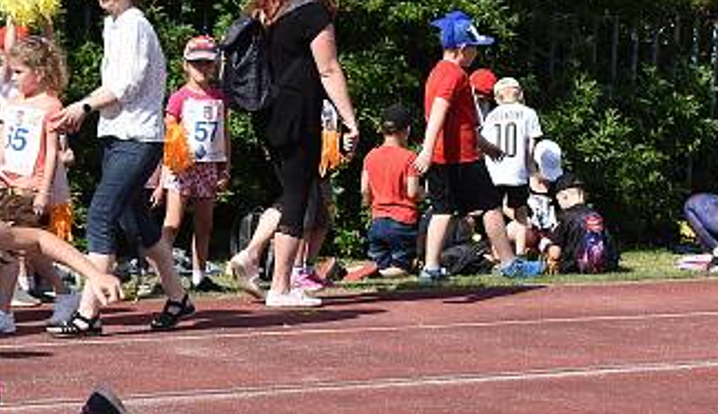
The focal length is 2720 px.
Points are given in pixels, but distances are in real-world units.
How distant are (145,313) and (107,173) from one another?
1.23 meters

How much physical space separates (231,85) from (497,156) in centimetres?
416

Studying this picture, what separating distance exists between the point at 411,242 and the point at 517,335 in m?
3.17

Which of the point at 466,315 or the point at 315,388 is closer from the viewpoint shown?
the point at 315,388

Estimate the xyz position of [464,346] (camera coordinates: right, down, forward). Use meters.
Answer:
(0.57, 0.76, 14.81)

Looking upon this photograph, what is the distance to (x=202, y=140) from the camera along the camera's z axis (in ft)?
54.0

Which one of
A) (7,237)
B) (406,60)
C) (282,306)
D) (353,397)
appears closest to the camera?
(7,237)

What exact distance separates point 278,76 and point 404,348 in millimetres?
1646

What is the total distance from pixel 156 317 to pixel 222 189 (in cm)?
347

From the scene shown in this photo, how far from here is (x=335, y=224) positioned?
19168 mm

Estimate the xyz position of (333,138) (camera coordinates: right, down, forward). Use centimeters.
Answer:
(-17, -45, 1769)

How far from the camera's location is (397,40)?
64.1 ft

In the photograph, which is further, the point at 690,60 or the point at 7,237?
the point at 690,60

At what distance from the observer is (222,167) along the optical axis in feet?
54.7

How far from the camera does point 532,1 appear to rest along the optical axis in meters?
20.3

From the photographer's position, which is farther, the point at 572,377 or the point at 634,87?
the point at 634,87

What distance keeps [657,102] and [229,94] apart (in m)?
6.26

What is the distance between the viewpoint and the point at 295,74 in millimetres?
14840

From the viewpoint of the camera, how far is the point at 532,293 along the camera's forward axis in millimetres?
17033

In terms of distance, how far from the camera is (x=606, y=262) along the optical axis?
1869 centimetres

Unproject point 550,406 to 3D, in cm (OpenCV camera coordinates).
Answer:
(93, 97, 1319)

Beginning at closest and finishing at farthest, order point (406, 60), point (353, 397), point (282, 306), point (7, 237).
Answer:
point (7, 237)
point (353, 397)
point (282, 306)
point (406, 60)

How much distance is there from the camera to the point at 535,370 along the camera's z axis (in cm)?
1418
